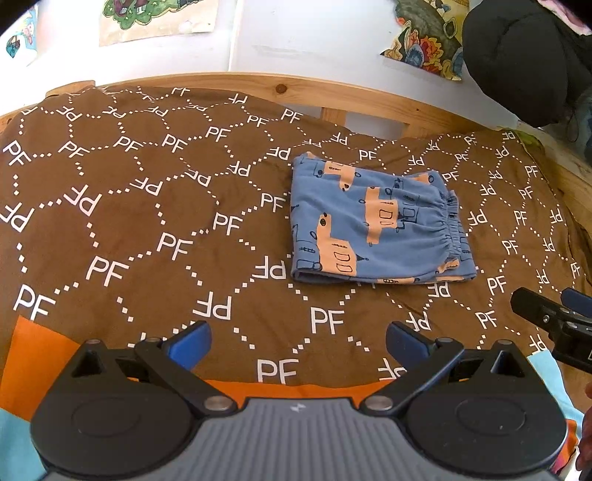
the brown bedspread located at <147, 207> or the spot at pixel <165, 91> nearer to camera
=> It looks like the brown bedspread located at <147, 207> is nearer.
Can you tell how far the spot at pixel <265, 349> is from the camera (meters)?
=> It's roughly 0.213 meters from the lens.
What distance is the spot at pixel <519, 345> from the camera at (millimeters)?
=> That's 226 millimeters.
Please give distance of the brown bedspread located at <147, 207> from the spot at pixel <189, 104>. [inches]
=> Roughly 9.6 inches.
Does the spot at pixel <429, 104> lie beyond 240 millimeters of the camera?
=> Yep
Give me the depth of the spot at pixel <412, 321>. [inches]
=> I'd estimate 10.3 inches.
